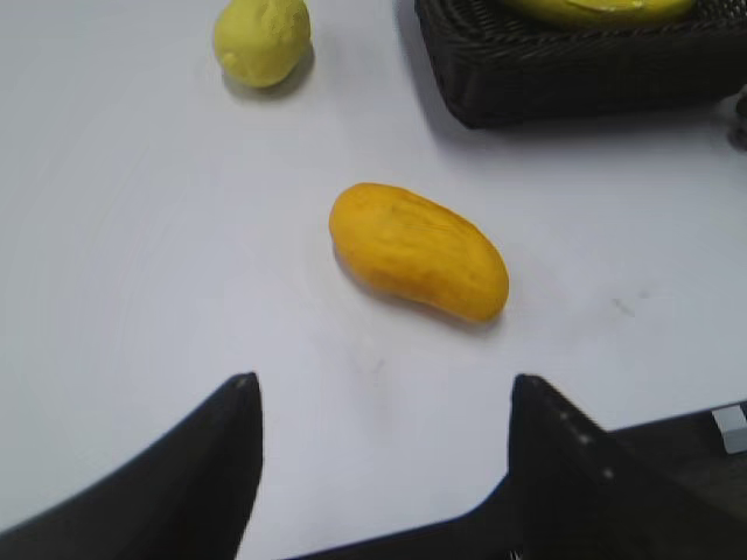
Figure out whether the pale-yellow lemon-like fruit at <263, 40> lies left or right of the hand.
To center on the pale-yellow lemon-like fruit at <263, 40>, the arm must translate left.

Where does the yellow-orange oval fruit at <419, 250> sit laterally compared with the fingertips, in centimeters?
The sideways correction needed to align the end effector with the yellow-orange oval fruit at <419, 250> is 2.1 cm to the right.

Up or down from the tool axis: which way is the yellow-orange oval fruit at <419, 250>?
In the gripper's own frame, the vertical direction toward the yellow-orange oval fruit at <419, 250> is down.

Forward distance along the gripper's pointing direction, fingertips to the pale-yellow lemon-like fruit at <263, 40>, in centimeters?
The along-axis distance from the fingertips to the pale-yellow lemon-like fruit at <263, 40> works out to 32.1 cm.

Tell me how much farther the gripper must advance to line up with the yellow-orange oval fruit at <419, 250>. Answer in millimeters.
Ignoring sideways offset, the yellow-orange oval fruit at <419, 250> is ahead of the fingertips along the gripper's axis by 209 mm.

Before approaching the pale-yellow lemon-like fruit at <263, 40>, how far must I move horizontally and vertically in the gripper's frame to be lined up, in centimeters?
Aligning the claw with the pale-yellow lemon-like fruit at <263, 40> in gripper coordinates takes 8.2 cm to the left and 7.7 cm up.

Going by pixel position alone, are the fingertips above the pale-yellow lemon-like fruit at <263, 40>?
No.

